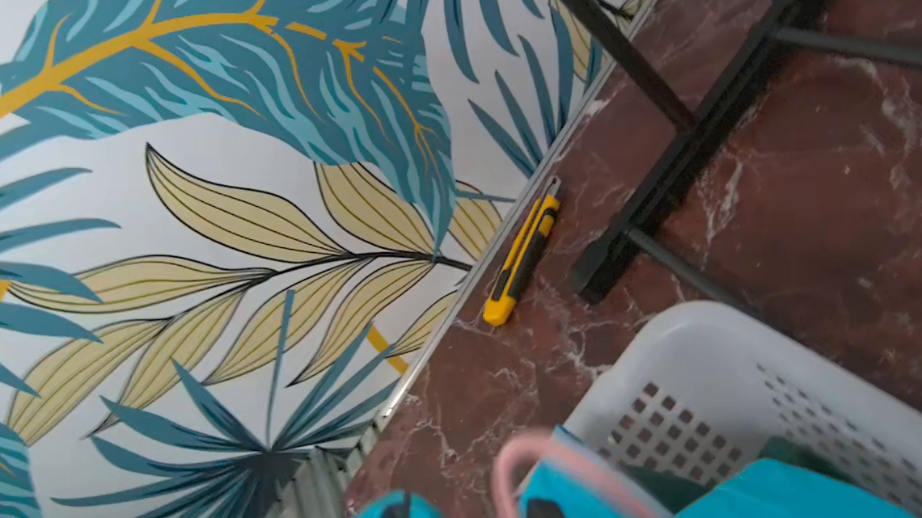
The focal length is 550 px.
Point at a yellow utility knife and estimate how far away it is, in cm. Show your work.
Pixel: (525, 251)
Edges: (491, 324), (559, 180)
Size in the image = √((559 − 491)² + (324 − 180)²) = 159 px
Actual size ≈ 15.7 cm
Distance from the camera = focal length × actual size / size in the image = 550 × 15.7 / 159 = 54.3 cm
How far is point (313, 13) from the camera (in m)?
0.55
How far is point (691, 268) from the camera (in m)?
0.39
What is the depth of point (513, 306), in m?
0.54
